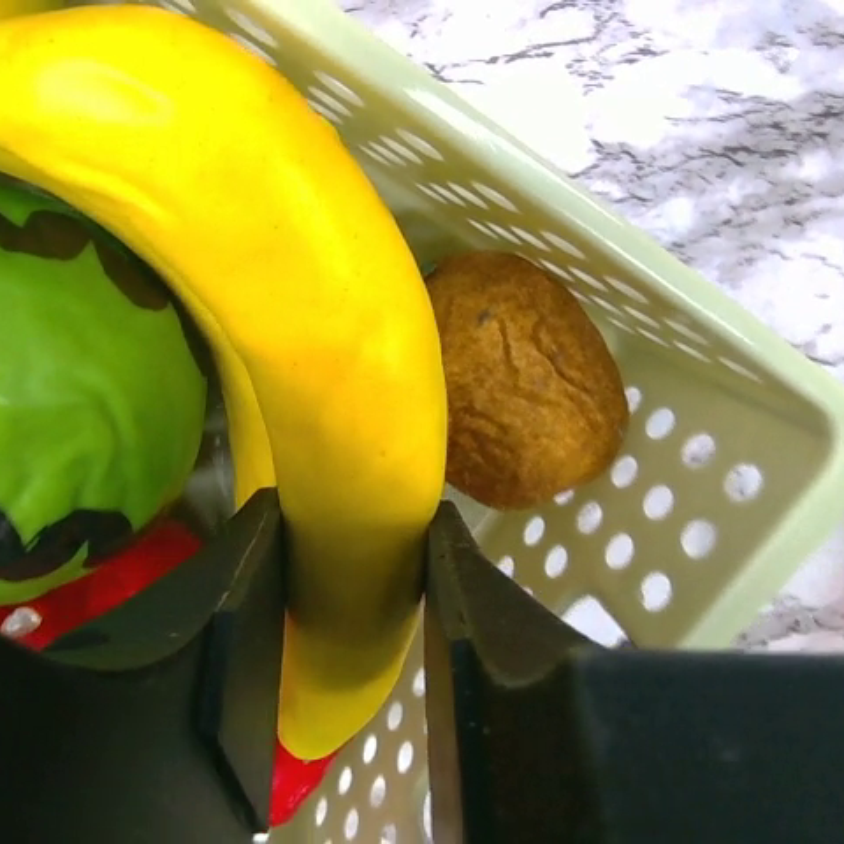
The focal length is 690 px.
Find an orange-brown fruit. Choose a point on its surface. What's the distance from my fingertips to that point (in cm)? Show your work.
Where the fingertips would meet: pixel (353, 517), depth ≈ 14.9 cm
Orange-brown fruit: pixel (537, 387), depth ≈ 15.3 cm
Forward = object depth − fingertip depth = 15.3 − 14.9 = 0.4 cm
Right of the fingertips ≈ 4.1 cm
Down from the fingertips ≈ -2.8 cm
Total distance = √(forward² + right² + down²) = √(0.4² + 4.1² + (-2.8)²) = 5.0 cm
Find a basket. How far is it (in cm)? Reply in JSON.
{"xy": [739, 466], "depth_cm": 14.2}
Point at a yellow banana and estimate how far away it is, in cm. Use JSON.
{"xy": [129, 109], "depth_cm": 9.3}
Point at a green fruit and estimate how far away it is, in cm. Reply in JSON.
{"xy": [13, 385], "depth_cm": 10.6}
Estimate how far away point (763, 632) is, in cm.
25.3
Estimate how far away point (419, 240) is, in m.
0.182
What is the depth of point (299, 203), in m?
0.101
